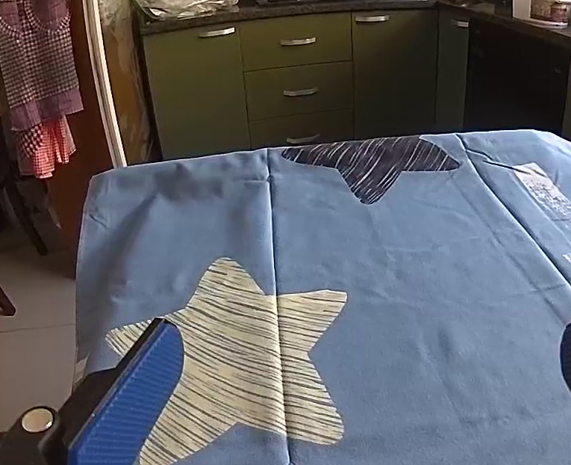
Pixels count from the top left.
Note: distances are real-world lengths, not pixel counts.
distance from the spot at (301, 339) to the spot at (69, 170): 128 centimeters.
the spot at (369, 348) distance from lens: 34 centimeters.
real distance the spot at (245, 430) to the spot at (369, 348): 12 centimeters.
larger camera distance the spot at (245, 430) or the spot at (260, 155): The spot at (260, 155).
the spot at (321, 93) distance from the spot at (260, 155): 141 centimeters.
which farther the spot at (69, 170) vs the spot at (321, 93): The spot at (321, 93).
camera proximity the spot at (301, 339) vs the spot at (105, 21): The spot at (301, 339).
